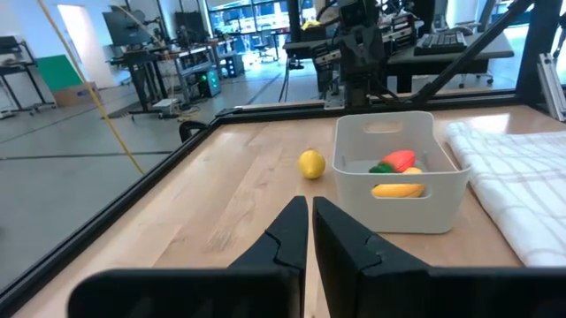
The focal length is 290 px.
If a spotlight crossed the photo starting at the right edge, would it light the container located at [402, 180] before or after lighting the centre? before
At the same distance, could all of the lemon be captured in a frame sized to just contain the container located at [402, 180]? yes
If the lemon were set centered on the container located at [402, 180], would some of the container located at [402, 180] still show around it when seen from above? yes
